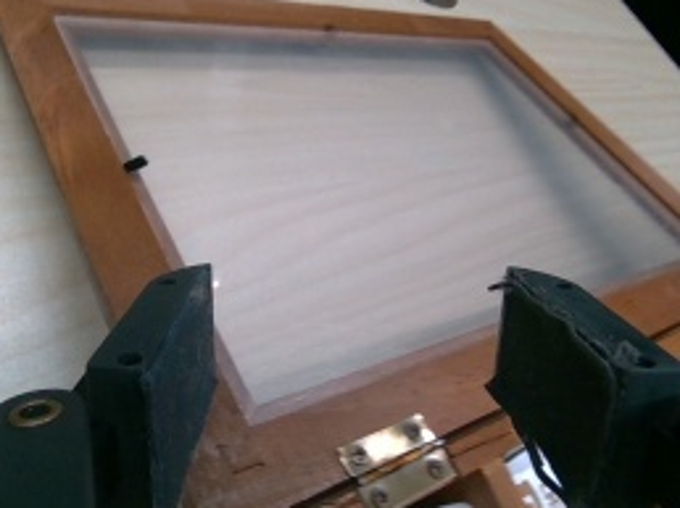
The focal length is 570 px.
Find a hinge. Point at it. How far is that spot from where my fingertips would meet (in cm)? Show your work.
Where the fingertips would meet: at (359, 319), depth ≈ 11.4 cm
Hinge: at (399, 464), depth ≈ 12.1 cm
Forward = object depth - fingertip depth = 12.1 - 11.4 = 0.7 cm
Right of the fingertips ≈ 0.9 cm
Down from the fingertips ≈ 3.1 cm
Total distance = √(forward² + right² + down²) = √(0.7² + 0.9² + 3.1²) = 3.3 cm
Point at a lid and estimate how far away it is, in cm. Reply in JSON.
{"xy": [367, 161], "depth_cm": 24.4}
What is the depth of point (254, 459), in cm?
11.2
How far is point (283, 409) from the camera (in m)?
0.122
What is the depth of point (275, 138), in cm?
22.7
